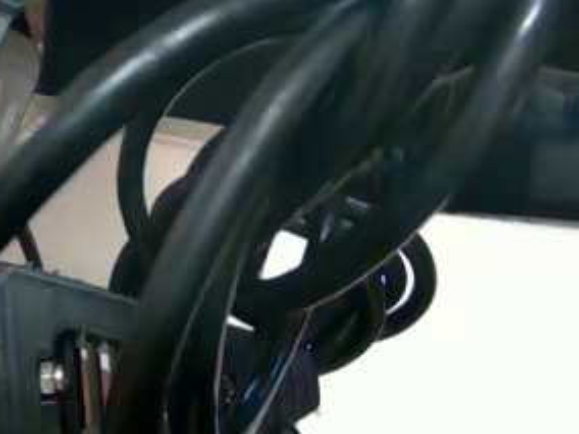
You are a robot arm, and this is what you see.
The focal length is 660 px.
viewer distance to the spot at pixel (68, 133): 0.064 meters
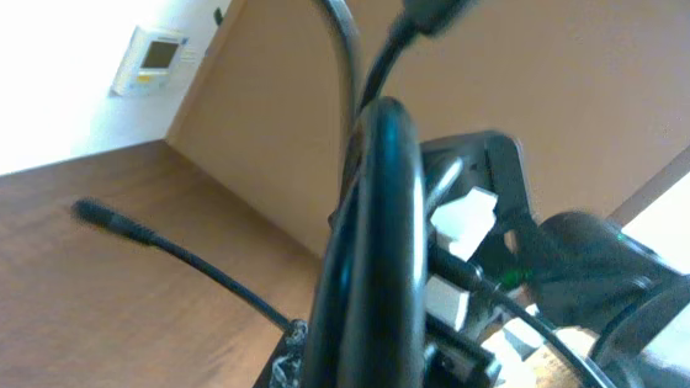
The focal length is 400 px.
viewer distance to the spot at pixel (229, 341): 0.568 meters
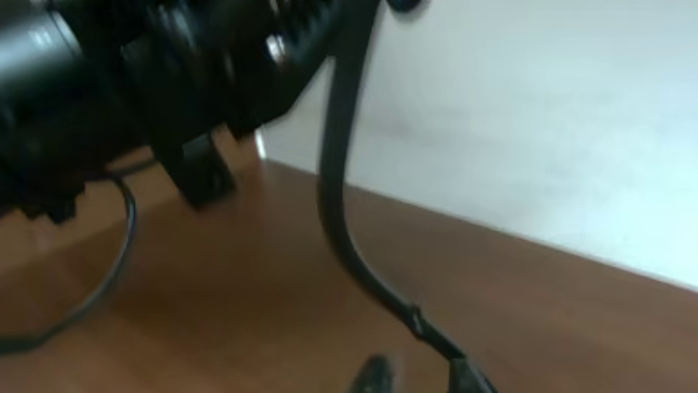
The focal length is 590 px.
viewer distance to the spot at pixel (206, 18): 0.138 meters
